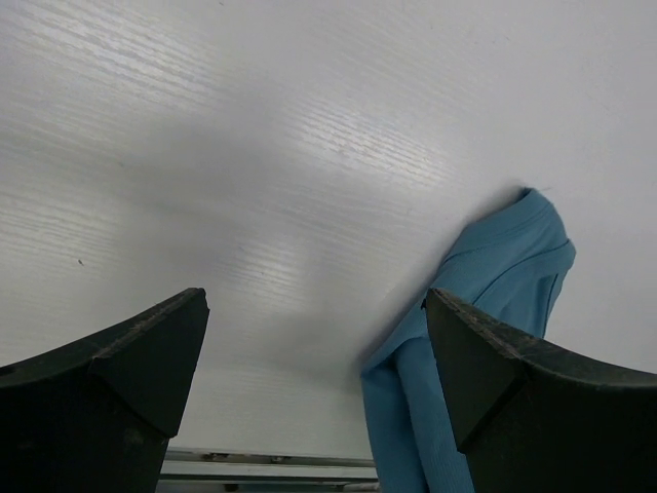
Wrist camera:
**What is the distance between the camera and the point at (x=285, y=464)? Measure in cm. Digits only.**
28.5

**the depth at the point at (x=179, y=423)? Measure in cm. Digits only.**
12.5

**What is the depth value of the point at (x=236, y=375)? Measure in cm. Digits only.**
25.1

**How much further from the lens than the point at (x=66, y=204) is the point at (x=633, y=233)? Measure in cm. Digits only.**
15.3

